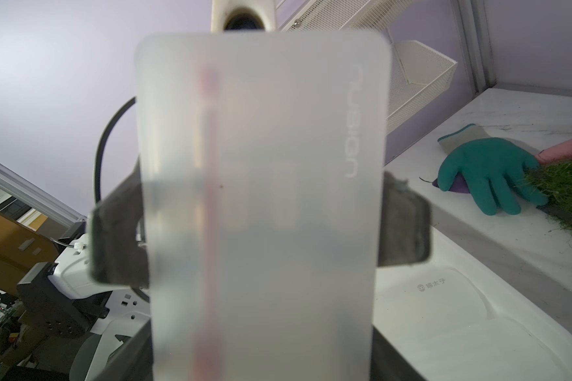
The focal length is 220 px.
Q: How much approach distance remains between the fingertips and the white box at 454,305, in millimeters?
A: 149 mm.
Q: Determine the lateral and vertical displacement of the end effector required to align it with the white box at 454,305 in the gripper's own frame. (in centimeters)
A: Right: 28.0 cm, then down: 18.5 cm.
